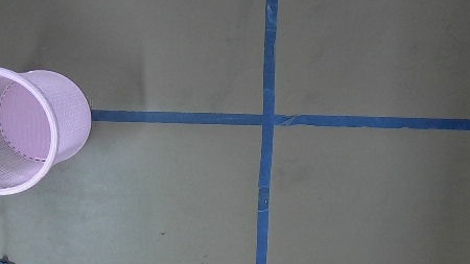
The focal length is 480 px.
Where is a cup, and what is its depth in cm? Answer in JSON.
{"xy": [6, 129], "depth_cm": 43.0}
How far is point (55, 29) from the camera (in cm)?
41.6
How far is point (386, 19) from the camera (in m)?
0.416
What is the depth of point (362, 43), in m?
0.420
